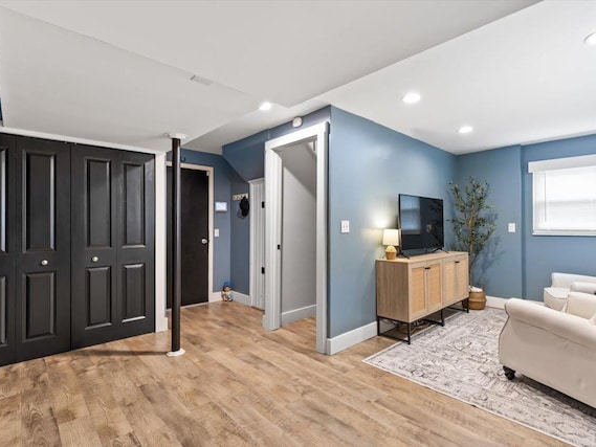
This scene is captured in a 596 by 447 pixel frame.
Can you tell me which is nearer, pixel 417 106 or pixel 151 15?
pixel 151 15

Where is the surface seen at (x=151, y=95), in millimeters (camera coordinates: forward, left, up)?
(2067, 931, 815)

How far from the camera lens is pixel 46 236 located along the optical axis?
121 inches

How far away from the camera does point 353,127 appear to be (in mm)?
3298

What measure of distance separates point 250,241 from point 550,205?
14.0 feet

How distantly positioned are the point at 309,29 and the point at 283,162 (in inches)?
102

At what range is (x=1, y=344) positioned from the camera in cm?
284

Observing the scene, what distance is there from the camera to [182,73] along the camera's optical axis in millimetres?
1767

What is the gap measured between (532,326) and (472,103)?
206 centimetres

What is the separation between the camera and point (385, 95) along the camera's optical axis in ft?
9.33

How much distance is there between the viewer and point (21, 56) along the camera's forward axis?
1.57 meters

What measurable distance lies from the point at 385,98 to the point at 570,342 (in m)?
2.33

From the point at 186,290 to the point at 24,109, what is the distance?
3.07 metres

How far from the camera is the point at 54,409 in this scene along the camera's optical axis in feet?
7.09

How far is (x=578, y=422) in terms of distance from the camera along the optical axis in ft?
6.13

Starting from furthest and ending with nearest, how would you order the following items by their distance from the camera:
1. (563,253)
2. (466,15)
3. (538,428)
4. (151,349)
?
(563,253) > (151,349) > (538,428) > (466,15)

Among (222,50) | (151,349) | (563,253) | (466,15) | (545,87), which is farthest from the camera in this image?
(563,253)

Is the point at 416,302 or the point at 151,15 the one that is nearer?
the point at 151,15

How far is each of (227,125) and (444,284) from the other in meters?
3.20

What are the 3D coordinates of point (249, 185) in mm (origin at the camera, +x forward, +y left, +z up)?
(4872, 724, 574)

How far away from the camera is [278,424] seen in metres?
1.95

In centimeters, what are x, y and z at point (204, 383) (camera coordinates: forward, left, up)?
(246, 71, -123)
